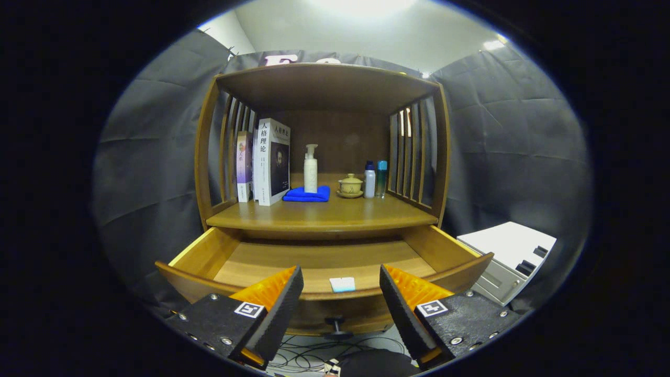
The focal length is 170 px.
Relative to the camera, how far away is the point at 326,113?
0.60 metres

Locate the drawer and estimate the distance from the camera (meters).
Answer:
(314, 256), 0.375 meters

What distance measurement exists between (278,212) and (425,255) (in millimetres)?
374

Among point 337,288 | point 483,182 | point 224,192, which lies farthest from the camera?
point 483,182

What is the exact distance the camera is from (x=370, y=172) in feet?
1.81

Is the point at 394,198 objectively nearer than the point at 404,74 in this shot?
No

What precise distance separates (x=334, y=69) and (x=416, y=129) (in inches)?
12.11

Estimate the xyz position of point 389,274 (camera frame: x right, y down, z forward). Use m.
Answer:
(0.040, 0.073, 0.121)

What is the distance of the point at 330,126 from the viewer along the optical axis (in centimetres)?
62.2

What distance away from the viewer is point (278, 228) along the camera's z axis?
1.068 ft

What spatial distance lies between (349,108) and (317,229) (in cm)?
52.5

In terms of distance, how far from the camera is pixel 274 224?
0.33 m

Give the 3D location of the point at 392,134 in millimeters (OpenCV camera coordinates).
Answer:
(212, -279, 620)

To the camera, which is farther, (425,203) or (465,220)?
(465,220)

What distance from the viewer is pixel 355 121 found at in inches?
24.68

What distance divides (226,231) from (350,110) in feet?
2.08

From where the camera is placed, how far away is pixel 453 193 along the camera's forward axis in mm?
1029

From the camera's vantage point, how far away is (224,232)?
33.1 centimetres
